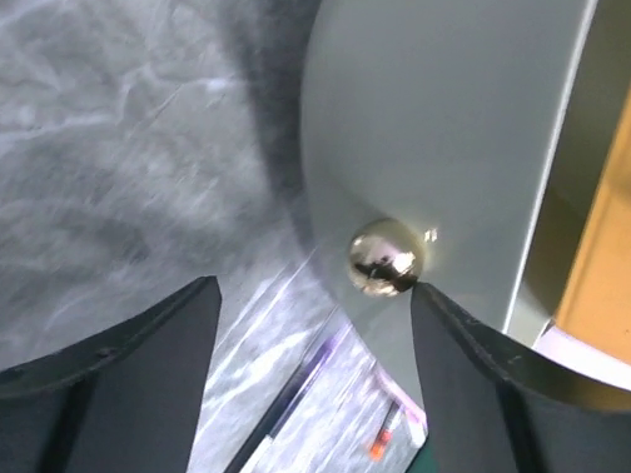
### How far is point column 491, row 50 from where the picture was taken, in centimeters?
9.1 centimeters.

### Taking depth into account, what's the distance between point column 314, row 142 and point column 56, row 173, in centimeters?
7.0 centimeters.

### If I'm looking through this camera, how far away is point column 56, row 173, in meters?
0.121 meters.

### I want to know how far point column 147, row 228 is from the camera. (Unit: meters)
0.148 meters.

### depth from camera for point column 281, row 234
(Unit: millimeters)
200 millimeters.

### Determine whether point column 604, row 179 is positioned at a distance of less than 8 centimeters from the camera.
No.

